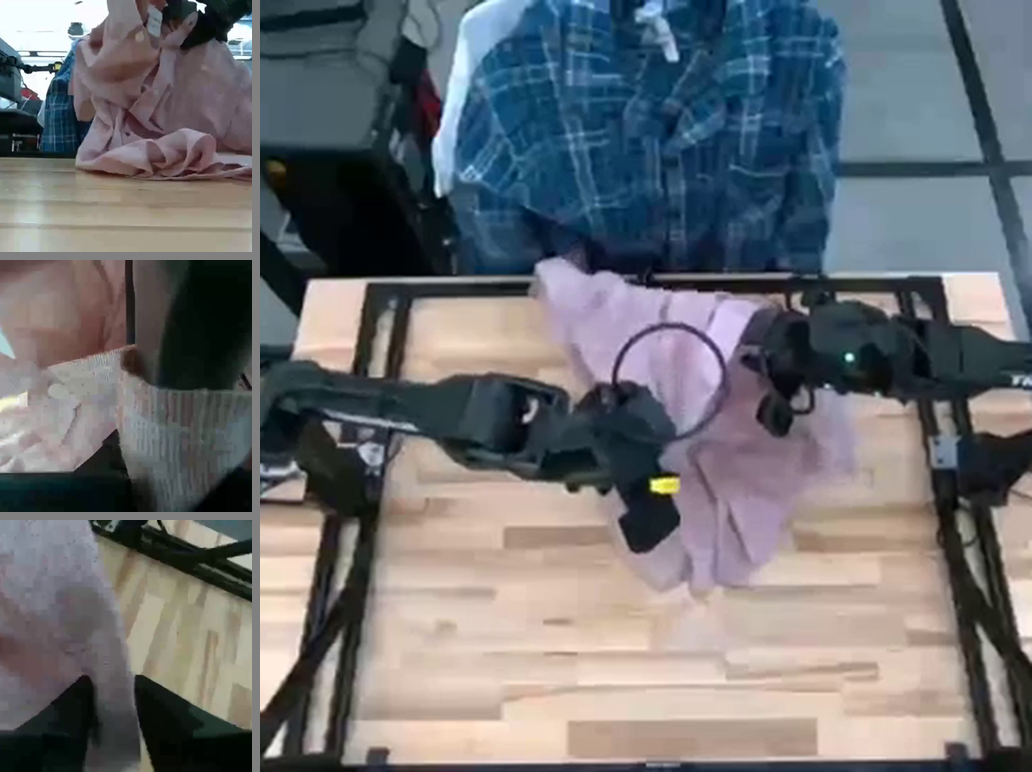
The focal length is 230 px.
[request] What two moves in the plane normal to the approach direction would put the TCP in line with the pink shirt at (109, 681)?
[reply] left by 0.4 cm; up by 1.0 cm
